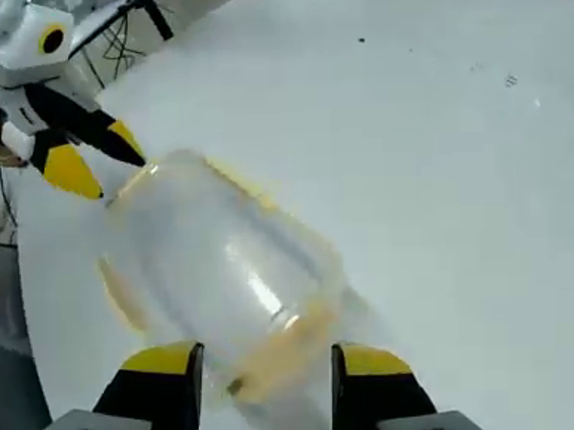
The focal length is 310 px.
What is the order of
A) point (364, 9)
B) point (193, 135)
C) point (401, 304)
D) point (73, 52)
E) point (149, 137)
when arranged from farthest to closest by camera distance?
point (73, 52) > point (364, 9) > point (149, 137) > point (193, 135) > point (401, 304)

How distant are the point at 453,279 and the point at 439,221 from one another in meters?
0.046

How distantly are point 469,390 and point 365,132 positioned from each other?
0.764 ft

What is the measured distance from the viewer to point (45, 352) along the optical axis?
0.820 ft

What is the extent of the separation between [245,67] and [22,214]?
0.474m

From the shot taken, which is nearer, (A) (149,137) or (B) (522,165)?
(B) (522,165)

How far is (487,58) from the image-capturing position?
0.299 metres

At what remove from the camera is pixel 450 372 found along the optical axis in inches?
6.28

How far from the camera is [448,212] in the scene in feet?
0.716

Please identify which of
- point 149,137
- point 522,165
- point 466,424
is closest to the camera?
point 466,424

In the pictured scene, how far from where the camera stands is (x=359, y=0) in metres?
0.470

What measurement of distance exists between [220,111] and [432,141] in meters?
0.253

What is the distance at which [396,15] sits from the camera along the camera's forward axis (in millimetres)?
406

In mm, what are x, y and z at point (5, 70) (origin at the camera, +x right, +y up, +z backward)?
(-212, 112, -148)

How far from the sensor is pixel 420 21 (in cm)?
37.9

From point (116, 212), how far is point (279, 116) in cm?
21.9

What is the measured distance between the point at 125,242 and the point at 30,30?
230 mm

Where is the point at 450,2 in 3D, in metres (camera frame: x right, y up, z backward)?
(0.295, 0.364, -0.401)

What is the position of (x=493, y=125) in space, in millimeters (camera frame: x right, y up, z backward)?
(200, 83, -247)

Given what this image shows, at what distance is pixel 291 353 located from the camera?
7.73 inches

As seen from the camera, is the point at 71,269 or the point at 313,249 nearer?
the point at 313,249

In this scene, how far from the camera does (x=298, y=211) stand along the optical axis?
0.259 m

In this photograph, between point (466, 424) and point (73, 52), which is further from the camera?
point (73, 52)
